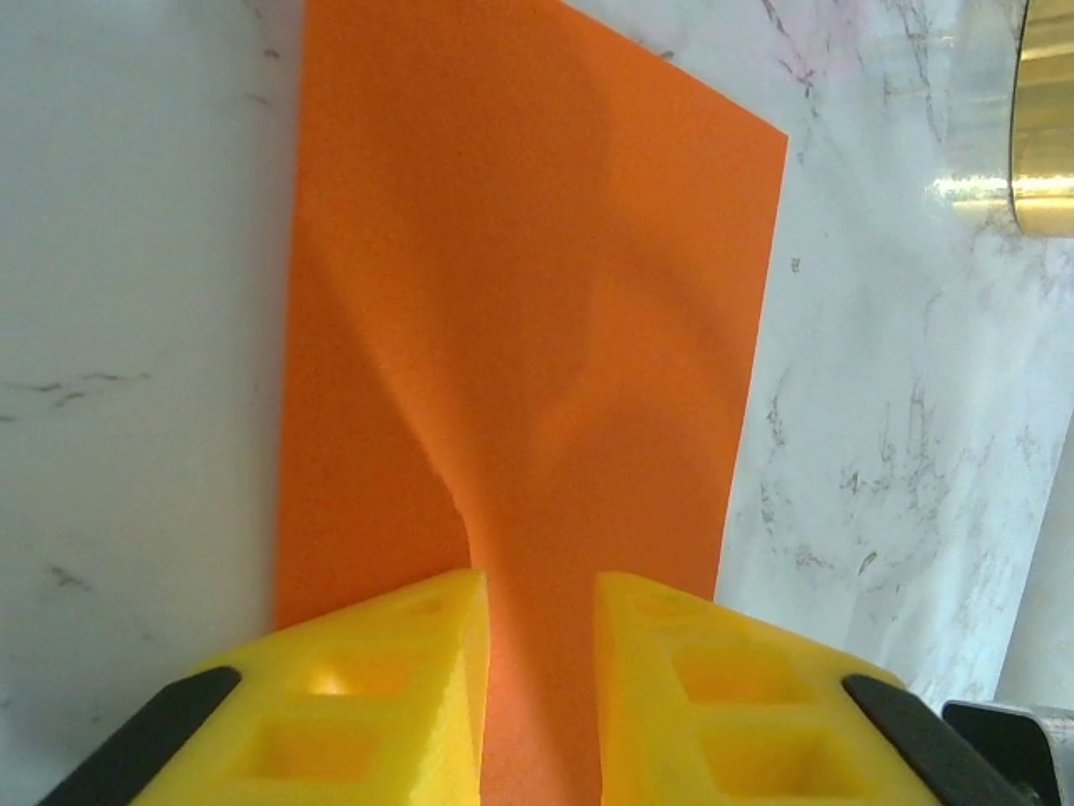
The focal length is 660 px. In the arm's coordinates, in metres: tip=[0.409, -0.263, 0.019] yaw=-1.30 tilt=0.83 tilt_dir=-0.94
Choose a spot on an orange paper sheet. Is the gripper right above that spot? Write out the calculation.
Orange paper sheet: pixel (534, 214)
Where the gripper would land: (515, 590)
Gap right in the image: about 0.004 m
Gap up in the image: about 0.054 m
Image right, in the arm's axes = (cos(yaw), sin(yaw)) = (cos(-1.30), sin(-1.30)) = (0.267, -0.964)
Image up, in the arm's axes = (-sin(yaw), cos(yaw)) = (0.964, 0.267)
Move = gap right * image right + gap up * image up = 0.004 * (0.267, -0.964) + 0.054 * (0.964, 0.267) = (0.053, 0.011) m
Goal = tip + move = (0.409, -0.263) + (0.053, 0.011) = (0.462, -0.252) m
Length of the move = sqrt(0.053^2 + 0.011^2) = 0.054 m
Lined up (within 0.02 m)? 0.054 >= 0.02, so no
